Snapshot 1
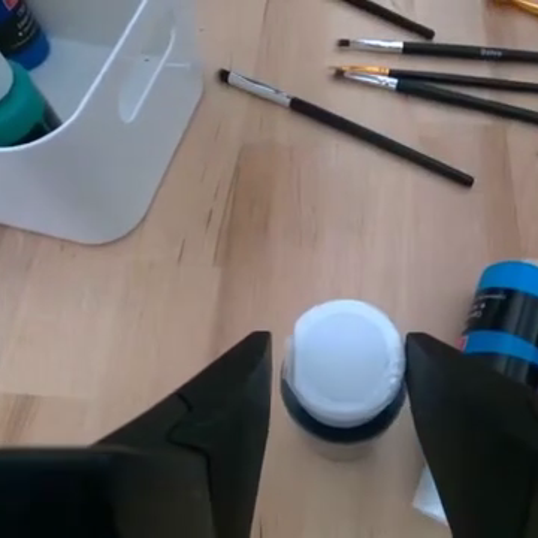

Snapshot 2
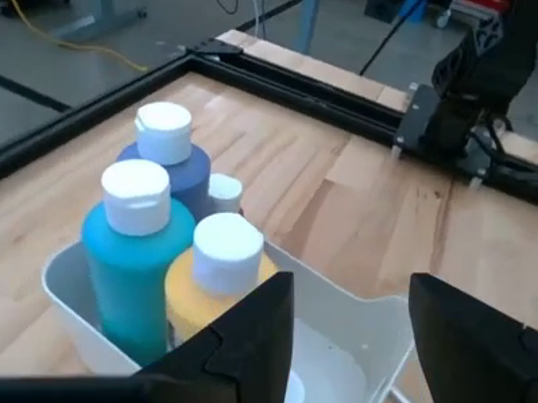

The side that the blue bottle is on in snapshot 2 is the left.
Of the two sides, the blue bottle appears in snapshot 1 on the right.
